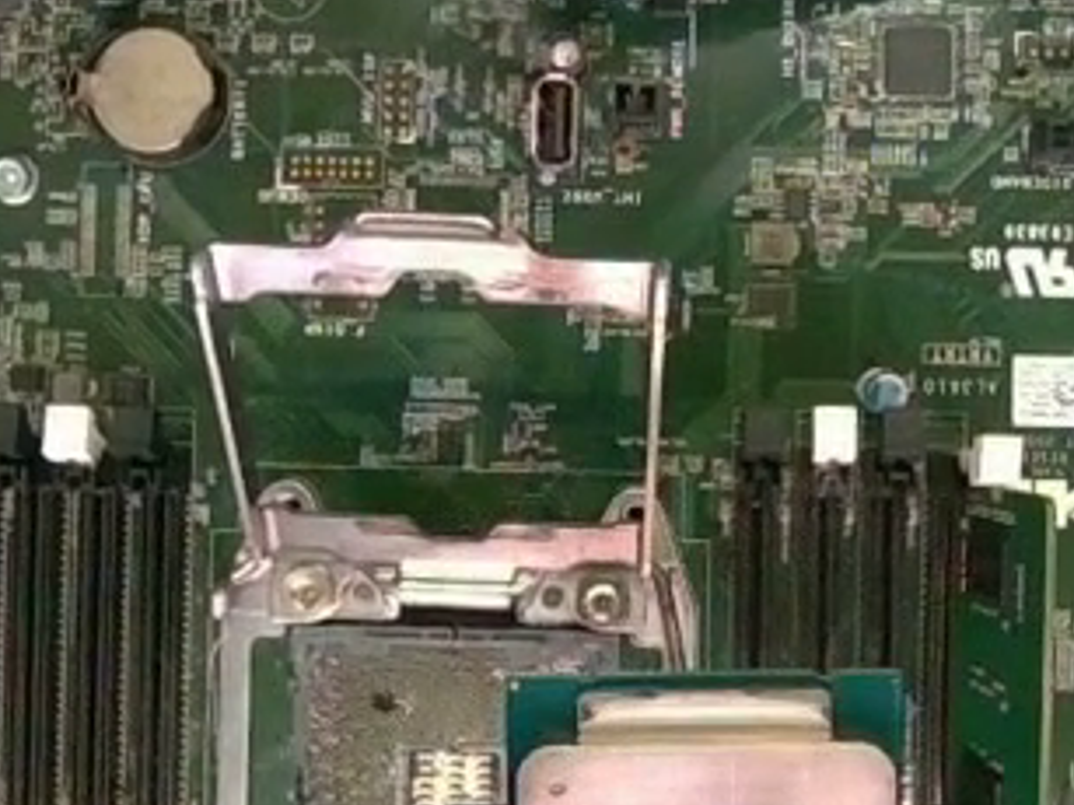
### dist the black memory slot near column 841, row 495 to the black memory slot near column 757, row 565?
1.7 cm

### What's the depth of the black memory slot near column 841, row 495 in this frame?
21.7 cm

